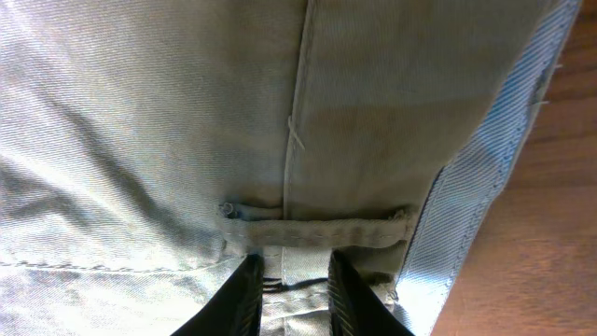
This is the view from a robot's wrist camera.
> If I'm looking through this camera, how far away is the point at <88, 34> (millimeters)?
75 millimeters.
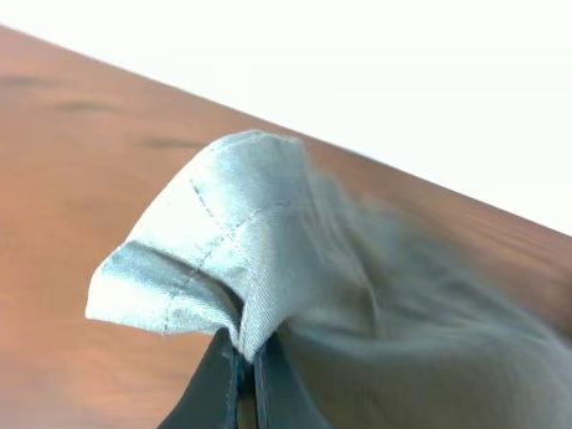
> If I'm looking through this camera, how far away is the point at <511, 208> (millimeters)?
465 millimeters.
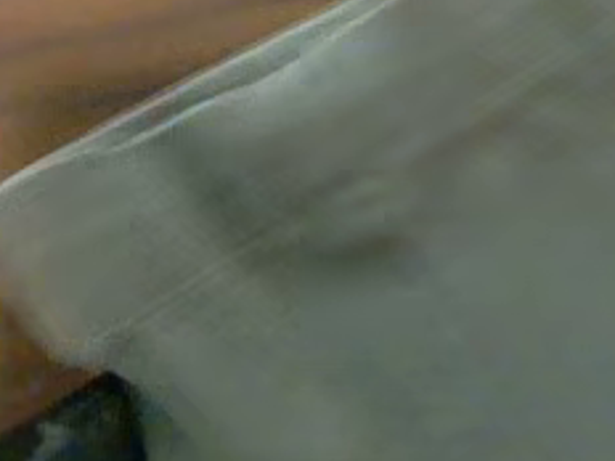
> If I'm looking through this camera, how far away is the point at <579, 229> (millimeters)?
110 millimeters.
